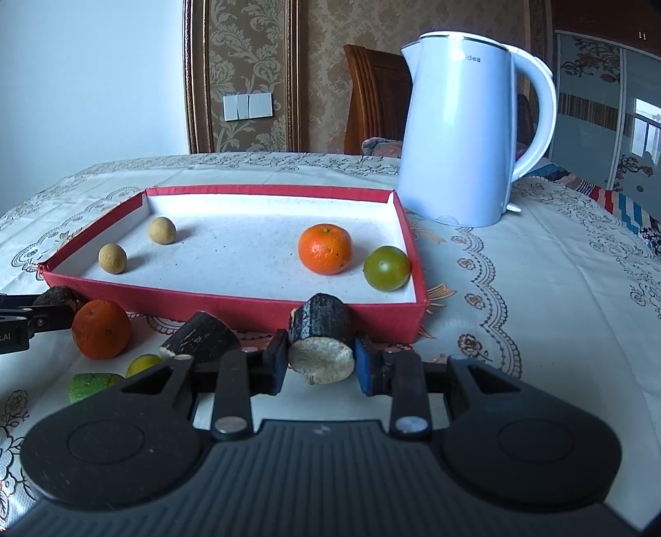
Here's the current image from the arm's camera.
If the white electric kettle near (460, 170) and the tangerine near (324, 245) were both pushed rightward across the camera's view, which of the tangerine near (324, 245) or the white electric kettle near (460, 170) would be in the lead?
The white electric kettle.

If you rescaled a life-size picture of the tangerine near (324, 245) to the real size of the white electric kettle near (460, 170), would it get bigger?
Yes.

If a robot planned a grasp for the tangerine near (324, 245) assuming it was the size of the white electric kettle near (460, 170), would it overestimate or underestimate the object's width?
Overestimate.

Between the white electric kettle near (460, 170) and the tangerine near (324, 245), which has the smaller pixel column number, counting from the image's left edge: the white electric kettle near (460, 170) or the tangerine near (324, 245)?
The tangerine.

